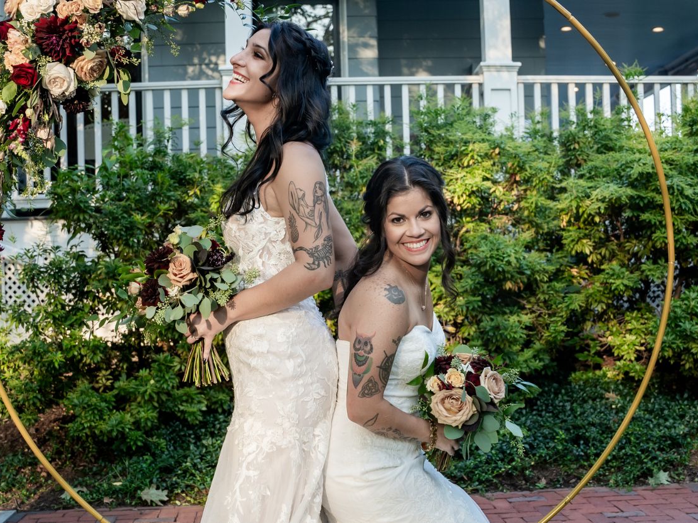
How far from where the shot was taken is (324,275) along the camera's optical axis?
2647mm

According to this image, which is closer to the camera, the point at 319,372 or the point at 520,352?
the point at 319,372

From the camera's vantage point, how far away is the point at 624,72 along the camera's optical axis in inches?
336

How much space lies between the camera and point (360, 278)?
2802mm

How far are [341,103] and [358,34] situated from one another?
13.3 ft

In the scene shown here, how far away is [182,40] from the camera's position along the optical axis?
1139 centimetres

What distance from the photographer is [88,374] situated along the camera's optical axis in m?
6.63

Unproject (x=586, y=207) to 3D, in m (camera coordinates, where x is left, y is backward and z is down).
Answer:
(-2.31, -7.49, -0.52)

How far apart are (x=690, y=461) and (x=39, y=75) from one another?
18.8 feet

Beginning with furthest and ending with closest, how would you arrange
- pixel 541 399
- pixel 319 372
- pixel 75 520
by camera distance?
pixel 541 399
pixel 75 520
pixel 319 372

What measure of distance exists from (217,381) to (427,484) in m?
0.91

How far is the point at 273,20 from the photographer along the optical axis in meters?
3.57

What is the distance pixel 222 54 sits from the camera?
11.4 m

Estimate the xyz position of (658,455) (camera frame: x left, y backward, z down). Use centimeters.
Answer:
(-246, -613, 154)

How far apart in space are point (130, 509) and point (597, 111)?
5.99 m

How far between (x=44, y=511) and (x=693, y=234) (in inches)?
250

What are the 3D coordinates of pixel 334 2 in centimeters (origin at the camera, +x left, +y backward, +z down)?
(23, -1208, -409)

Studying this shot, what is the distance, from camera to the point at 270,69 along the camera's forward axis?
111 inches

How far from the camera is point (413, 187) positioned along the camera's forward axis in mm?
2765

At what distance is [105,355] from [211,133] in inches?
205

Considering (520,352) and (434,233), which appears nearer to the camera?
(434,233)

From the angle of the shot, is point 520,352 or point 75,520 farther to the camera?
point 520,352

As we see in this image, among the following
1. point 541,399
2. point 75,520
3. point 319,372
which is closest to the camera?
point 319,372
